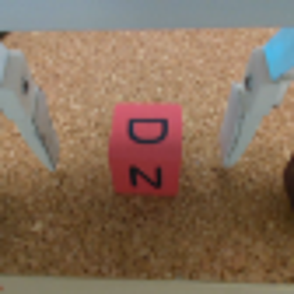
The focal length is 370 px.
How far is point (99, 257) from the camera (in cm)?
17.8
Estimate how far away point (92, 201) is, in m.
0.195
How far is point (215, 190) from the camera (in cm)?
19.8
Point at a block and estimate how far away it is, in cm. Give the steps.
Location: (145, 148)
Edges: (145, 106), (145, 194)
Apparent size = 194 − 106 = 88 px
Real size ≈ 4.5 cm
Distance from the camera = focal length × real size ÷ apparent size = 370 × 4.5 ÷ 88 = 18.9 cm
